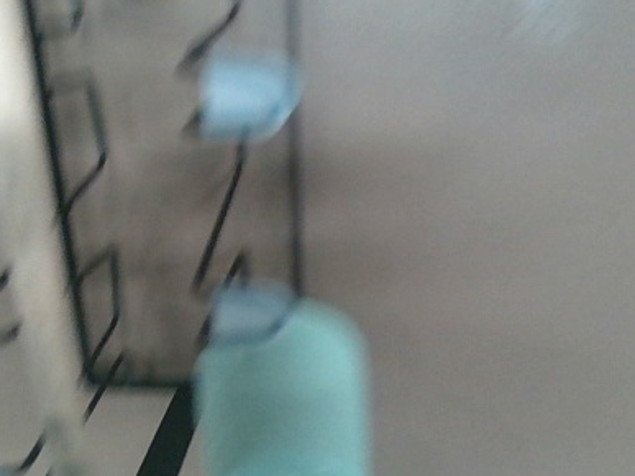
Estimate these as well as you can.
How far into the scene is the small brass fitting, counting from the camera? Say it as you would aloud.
Small brass fitting not found.
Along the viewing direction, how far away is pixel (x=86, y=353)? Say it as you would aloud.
Thirty-seven centimetres.
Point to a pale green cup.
(x=279, y=439)
